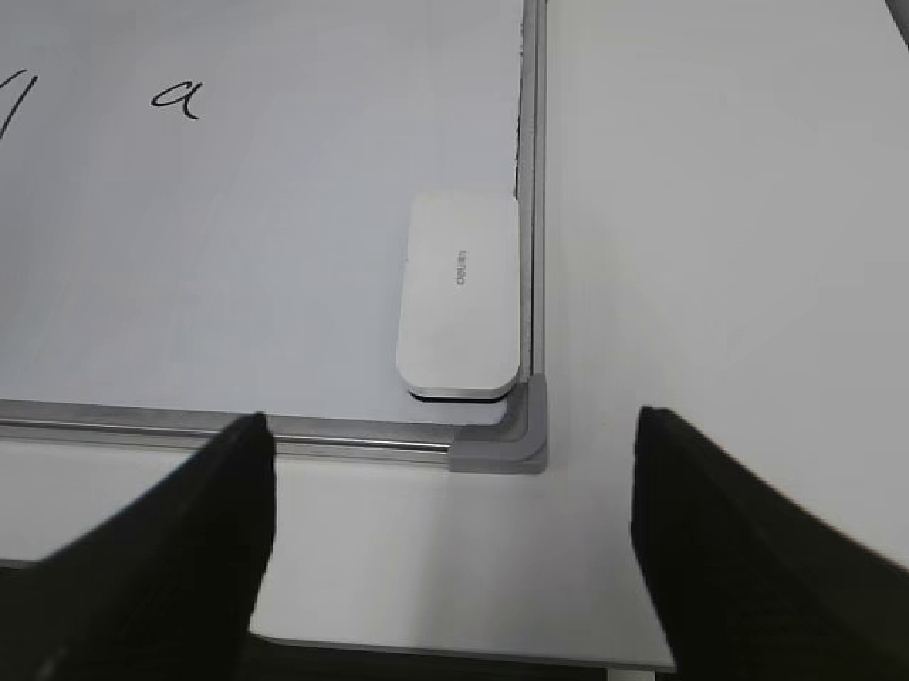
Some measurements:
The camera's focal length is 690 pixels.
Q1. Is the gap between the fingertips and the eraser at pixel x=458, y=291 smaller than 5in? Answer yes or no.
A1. no

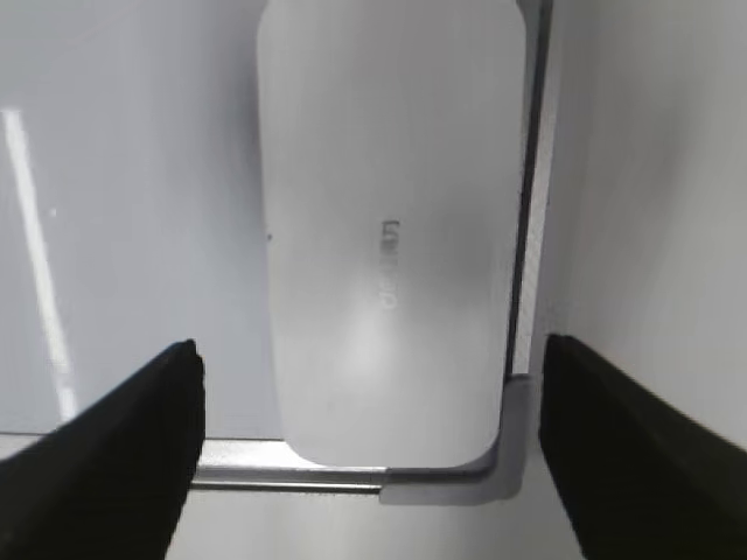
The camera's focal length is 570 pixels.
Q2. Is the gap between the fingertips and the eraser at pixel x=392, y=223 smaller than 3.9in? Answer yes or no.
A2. yes

